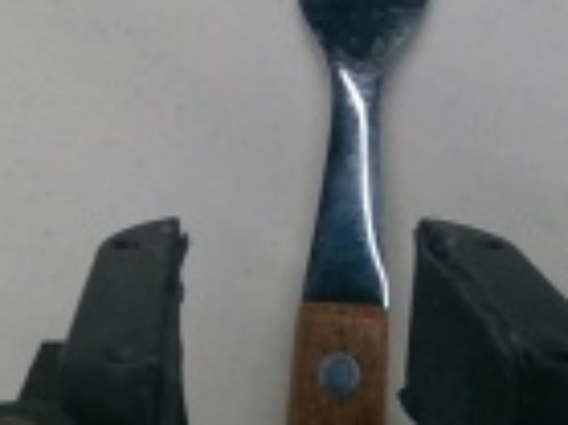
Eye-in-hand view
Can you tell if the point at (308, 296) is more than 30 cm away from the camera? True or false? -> false
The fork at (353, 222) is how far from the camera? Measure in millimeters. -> ~138 mm
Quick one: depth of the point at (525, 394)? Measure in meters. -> ~0.074 m
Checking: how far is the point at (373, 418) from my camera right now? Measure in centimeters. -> ~11.2 cm
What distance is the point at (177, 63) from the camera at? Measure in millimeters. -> ~148 mm
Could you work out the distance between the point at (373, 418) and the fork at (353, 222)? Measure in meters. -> ~0.036 m
